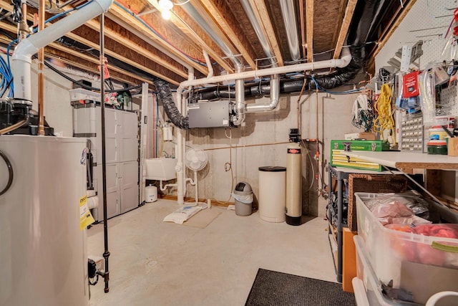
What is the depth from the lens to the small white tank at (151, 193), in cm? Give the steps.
Opposite edges: (151, 184), (151, 202)
Physical span across the line of sight ≈ 37.3 cm
Span in the image = 202 - 184 = 18 px
Focal length ≈ 200 px
Distance = focal length × physical span / span in the image = 200 × 37.3 / 18 = 414.4 cm
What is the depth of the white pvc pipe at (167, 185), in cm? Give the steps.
Opposite edges: (159, 183), (176, 186)
Physical span across the line of sight ≈ 37.2 cm
Span in the image = √((176 - 159)² + (186 - 183)²) = 17 px
Distance = focal length × physical span / span in the image = 200 × 37.2 / 17 = 437.6 cm
